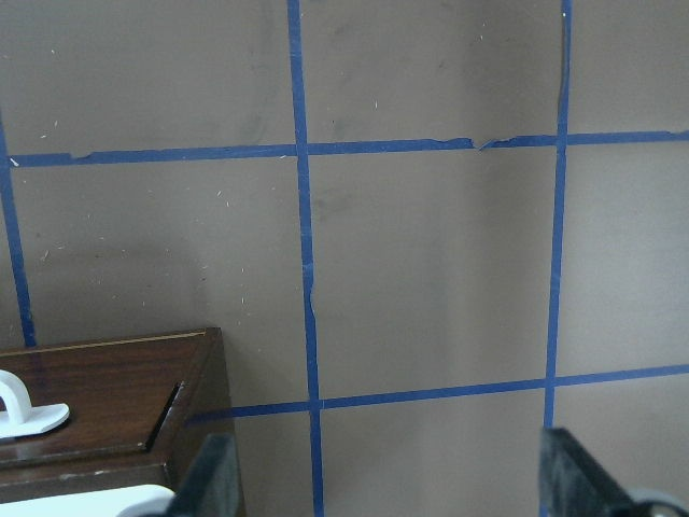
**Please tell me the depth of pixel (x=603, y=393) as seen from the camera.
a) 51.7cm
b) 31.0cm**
a

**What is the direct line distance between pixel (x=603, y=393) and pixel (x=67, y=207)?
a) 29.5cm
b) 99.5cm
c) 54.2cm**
c

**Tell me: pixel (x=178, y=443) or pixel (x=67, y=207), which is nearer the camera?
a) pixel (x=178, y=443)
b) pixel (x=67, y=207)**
a

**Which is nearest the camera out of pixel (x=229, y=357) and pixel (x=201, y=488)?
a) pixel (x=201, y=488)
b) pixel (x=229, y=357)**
a

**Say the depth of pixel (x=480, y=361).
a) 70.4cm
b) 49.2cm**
b

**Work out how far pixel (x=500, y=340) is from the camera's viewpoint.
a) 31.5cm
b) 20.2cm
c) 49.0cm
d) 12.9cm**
c

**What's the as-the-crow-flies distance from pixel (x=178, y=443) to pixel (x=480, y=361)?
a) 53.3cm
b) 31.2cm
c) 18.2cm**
b

